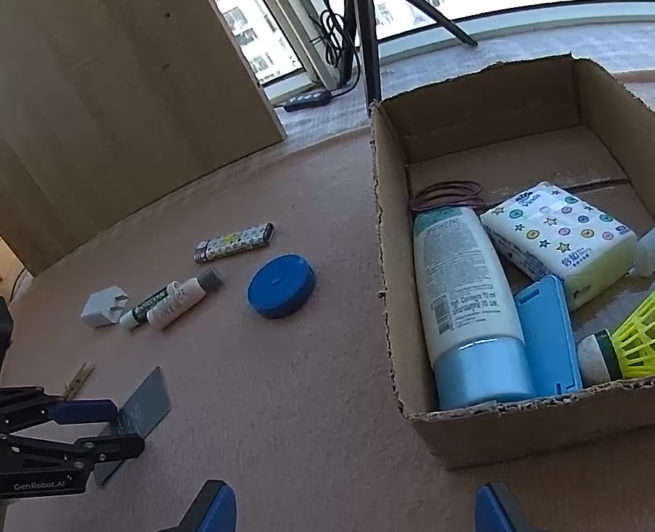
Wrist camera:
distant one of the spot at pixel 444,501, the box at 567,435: the spot at pixel 444,501
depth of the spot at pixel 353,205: 356 millimetres
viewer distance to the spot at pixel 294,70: 601 millimetres
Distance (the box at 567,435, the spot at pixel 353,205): 249 millimetres
